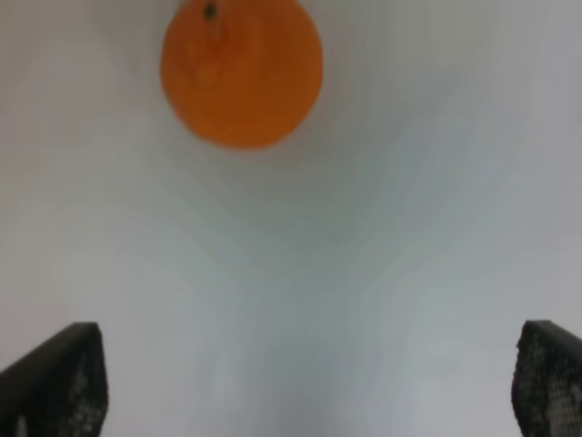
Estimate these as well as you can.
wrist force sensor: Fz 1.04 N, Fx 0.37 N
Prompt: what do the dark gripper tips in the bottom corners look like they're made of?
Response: textured rubber or foam-like material

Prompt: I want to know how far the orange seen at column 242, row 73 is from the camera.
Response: Approximately 29.4 cm.

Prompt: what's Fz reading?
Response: 1.04 N

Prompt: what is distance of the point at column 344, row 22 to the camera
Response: 33.4 cm.

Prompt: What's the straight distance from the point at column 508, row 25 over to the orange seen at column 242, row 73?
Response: Somewhere around 16.4 cm.

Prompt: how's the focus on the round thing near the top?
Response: It's out of focus, with soft, blurry edges.

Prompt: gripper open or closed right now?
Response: open

